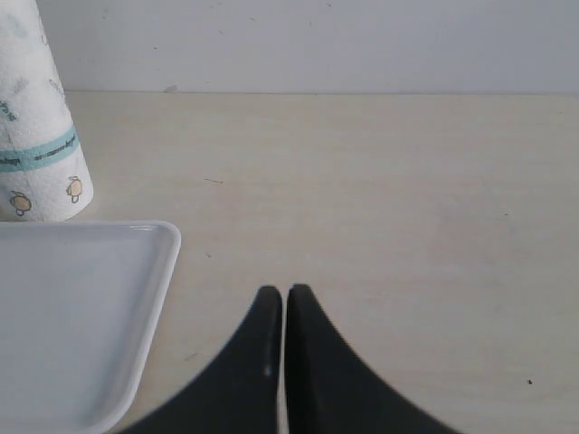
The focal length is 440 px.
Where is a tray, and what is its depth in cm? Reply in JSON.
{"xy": [83, 285], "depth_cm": 35.7}
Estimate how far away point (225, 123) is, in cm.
58.8
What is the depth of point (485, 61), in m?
0.608
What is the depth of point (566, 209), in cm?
42.6
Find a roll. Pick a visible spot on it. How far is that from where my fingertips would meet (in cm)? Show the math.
Where the fingertips would meet: pixel (286, 317), depth ≈ 12.0 cm
Roll: pixel (45, 178), depth ≈ 39.7 cm
Forward = object depth − fingertip depth = 39.7 − 12.0 = 27.7 cm
Right of the fingertips ≈ -21.3 cm
Down from the fingertips ≈ -5.0 cm
Total distance = √(forward² + right² + down²) = √(27.7² + (-21.3)² + (-5.0)²) = 35.3 cm
